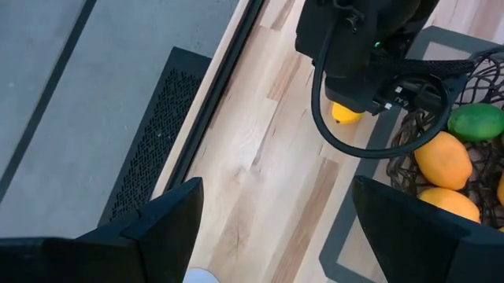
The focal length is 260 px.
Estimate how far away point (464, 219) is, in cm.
6.7
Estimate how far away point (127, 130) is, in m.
1.406
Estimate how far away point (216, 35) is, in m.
1.380
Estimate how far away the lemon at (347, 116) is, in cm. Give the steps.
Actual size: about 3.8 cm
Edge pixels: (332, 110), (357, 120)
Size in pixels = sqrt((357 - 332)^2 + (120 - 110)^2) = 27 px
Distance from the camera = focal length * actual size / size in pixels = 260 * 3.8 / 27 = 36.6 cm
